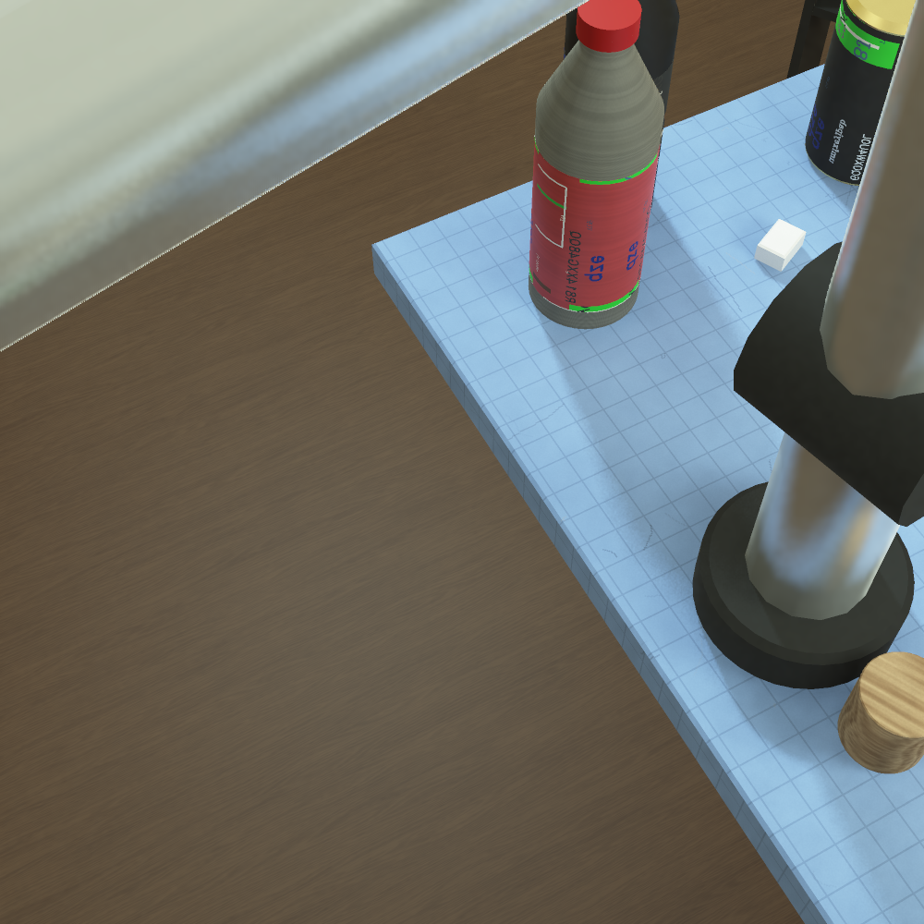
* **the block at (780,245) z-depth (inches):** 31.8
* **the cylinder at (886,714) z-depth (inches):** 24.0
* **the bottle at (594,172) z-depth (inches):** 27.1
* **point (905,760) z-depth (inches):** 24.8
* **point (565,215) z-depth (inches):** 28.3
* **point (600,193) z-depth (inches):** 27.6
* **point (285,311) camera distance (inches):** 78.1
